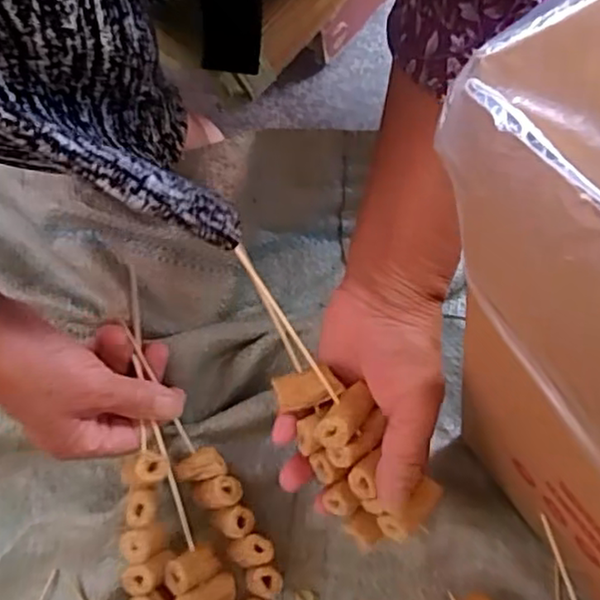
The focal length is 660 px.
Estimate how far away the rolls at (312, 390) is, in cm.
38.1
